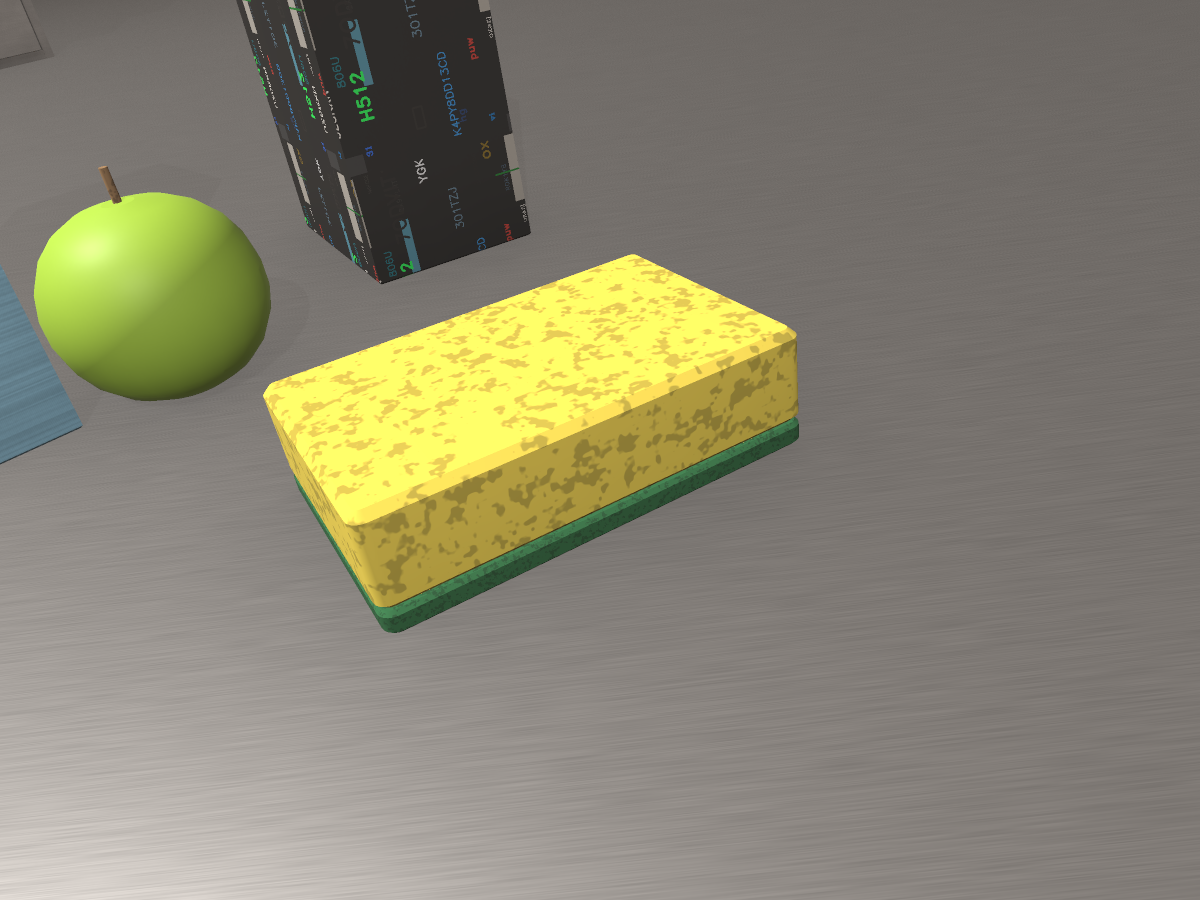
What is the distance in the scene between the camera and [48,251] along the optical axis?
0.863 feet

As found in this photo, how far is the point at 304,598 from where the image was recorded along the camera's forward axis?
20.3cm

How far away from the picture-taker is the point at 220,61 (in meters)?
0.91

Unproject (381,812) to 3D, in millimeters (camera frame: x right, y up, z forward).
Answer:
(-36, -60, 154)

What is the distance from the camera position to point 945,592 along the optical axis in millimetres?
178

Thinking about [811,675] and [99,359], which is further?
[99,359]

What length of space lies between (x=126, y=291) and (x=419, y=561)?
5.28 inches

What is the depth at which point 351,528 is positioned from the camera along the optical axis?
0.572 feet

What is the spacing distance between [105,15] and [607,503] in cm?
171.0

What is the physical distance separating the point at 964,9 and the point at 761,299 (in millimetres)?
461

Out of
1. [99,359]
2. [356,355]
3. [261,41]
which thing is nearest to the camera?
[356,355]

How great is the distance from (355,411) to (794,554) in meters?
0.10

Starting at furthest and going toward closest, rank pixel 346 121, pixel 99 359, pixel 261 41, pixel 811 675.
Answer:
pixel 261 41, pixel 346 121, pixel 99 359, pixel 811 675

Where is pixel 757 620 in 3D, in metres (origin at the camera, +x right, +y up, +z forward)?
(0.030, -0.033, 0.179)

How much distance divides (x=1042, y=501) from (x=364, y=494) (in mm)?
139

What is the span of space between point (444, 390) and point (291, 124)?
22.1cm

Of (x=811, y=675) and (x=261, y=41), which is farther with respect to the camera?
(x=261, y=41)

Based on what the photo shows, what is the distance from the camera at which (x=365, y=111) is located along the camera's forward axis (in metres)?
0.32

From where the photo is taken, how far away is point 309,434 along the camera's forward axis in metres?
0.20

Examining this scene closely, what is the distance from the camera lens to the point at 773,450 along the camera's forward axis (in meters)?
0.22

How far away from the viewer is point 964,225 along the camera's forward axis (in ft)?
1.06

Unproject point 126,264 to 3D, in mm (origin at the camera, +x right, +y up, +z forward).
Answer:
(-129, 50, 255)
